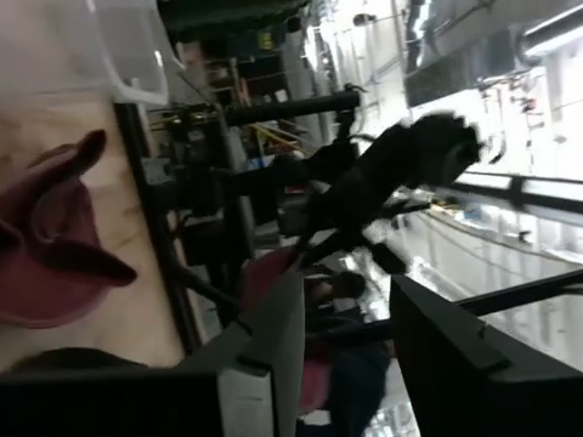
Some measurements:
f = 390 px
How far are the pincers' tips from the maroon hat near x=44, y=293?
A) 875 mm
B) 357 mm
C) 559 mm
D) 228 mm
B
